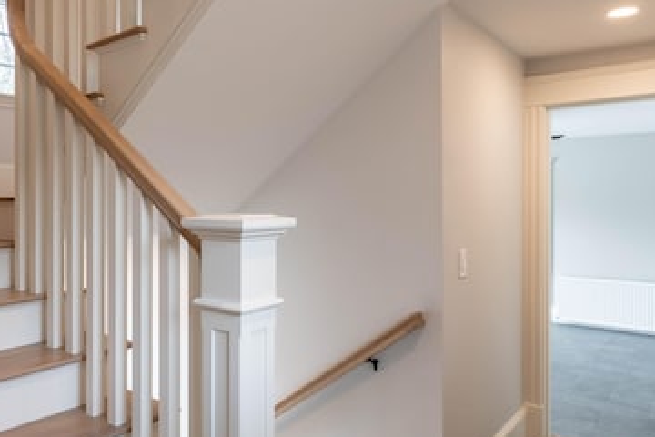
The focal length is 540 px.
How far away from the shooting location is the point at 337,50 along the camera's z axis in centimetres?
220

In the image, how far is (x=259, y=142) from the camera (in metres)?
2.47

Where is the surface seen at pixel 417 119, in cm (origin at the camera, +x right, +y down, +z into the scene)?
(36, -42, 237)

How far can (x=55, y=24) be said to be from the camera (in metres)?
1.96

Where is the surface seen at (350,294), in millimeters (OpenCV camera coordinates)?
(89, 347, 2563)

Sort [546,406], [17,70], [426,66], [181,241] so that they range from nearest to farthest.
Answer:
1. [181,241]
2. [17,70]
3. [426,66]
4. [546,406]

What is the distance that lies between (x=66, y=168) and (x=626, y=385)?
4.72 m

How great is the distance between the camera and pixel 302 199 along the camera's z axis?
106 inches

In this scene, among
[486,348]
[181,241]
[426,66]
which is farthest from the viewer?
[486,348]

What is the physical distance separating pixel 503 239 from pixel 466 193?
2.02 feet

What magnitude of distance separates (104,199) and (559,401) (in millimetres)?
3863

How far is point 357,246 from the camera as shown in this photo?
100 inches

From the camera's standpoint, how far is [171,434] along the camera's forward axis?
1372 mm

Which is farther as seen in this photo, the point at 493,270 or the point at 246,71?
the point at 493,270

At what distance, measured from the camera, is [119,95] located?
1.84 m

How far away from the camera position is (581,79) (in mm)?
3231

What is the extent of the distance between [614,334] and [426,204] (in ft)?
17.5

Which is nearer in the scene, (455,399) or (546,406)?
(455,399)

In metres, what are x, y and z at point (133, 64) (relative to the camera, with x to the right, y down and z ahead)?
(-0.68, -0.54, 1.81)

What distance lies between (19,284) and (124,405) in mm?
628

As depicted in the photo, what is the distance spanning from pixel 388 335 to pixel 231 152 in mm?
1044

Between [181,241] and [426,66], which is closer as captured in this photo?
[181,241]

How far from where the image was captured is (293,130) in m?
2.54
